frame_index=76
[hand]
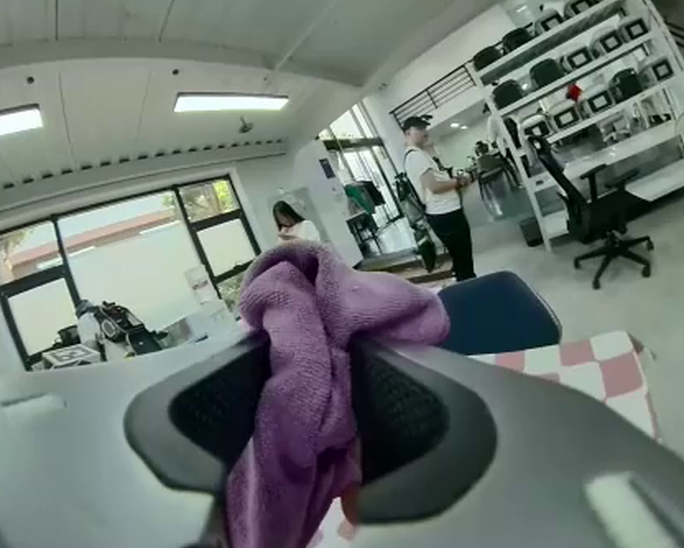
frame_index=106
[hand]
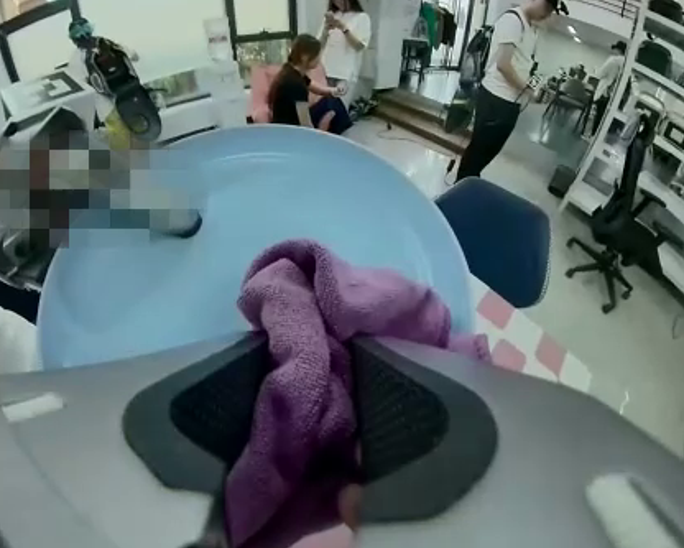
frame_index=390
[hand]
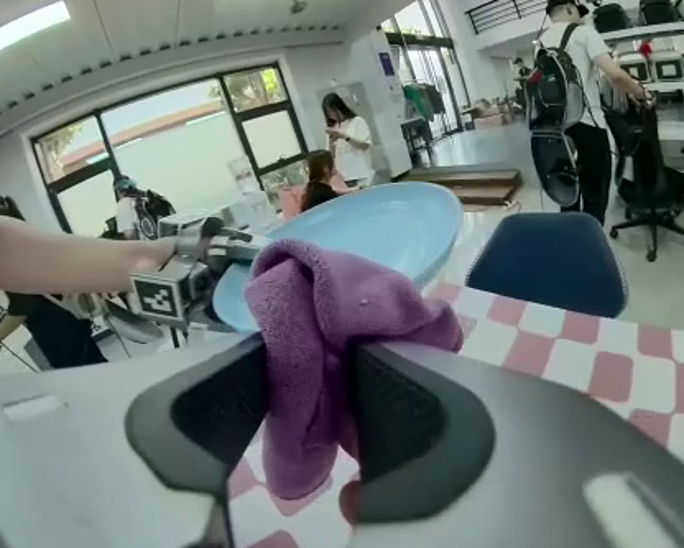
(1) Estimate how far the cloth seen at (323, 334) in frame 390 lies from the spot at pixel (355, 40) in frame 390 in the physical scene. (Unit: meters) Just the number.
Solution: 5.00
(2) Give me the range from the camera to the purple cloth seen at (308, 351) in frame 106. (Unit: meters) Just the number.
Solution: 0.10
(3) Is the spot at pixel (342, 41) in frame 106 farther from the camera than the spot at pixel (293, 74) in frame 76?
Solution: No
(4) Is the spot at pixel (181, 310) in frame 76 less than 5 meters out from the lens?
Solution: Yes
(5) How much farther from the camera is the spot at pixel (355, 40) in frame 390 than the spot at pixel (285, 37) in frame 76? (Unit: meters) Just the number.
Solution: 1.41
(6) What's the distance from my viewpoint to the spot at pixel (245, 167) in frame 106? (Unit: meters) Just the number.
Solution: 0.17
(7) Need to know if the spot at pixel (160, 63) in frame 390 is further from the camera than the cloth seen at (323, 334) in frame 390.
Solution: Yes
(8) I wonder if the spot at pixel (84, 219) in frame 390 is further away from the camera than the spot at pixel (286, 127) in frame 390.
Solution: No
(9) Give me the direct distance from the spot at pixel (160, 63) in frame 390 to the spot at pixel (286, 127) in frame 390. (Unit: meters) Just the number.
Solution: 2.12
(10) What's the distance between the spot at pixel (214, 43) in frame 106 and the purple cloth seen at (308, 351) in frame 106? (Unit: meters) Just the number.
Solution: 3.34
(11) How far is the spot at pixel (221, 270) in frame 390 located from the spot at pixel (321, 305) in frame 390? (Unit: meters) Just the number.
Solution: 0.22
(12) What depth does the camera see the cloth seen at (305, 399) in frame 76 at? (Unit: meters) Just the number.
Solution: 0.09
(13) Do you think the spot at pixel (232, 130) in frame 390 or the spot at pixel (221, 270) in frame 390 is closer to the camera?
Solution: spot at pixel (221, 270) in frame 390
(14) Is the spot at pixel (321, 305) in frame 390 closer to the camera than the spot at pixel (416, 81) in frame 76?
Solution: Yes
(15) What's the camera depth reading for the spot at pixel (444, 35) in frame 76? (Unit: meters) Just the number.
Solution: 2.24
